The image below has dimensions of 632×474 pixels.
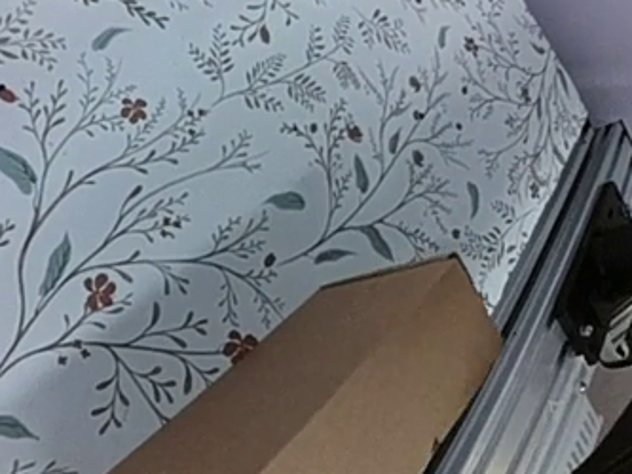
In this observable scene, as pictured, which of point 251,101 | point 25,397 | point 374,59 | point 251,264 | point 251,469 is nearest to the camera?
point 251,469

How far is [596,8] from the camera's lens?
605 mm

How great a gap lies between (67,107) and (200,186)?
75mm

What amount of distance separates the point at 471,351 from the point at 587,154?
421 millimetres

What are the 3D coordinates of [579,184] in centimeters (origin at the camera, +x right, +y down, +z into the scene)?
(24.8, -4.7, 57.2)

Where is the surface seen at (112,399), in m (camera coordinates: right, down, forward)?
(-0.084, 0.068, 0.256)

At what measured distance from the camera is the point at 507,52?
54.0 centimetres

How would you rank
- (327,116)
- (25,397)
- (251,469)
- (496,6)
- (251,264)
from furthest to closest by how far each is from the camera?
(496,6), (327,116), (251,264), (25,397), (251,469)

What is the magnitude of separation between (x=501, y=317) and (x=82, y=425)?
0.300 meters

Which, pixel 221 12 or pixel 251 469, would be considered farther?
pixel 221 12

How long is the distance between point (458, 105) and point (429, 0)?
3.52 inches

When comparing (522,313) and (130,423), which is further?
(522,313)

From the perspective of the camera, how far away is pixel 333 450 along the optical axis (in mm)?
207

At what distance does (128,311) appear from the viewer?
270mm

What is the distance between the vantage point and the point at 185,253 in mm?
294

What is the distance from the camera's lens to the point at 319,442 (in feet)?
0.673

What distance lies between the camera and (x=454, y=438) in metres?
0.398

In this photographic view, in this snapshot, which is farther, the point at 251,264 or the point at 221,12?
the point at 221,12

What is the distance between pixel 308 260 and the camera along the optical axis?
0.341 metres

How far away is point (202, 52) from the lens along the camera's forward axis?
1.068 ft

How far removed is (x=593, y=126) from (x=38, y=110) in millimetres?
622

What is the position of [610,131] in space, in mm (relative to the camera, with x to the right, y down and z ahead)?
(328, -114, 664)

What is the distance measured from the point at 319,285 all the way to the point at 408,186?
10.4 centimetres
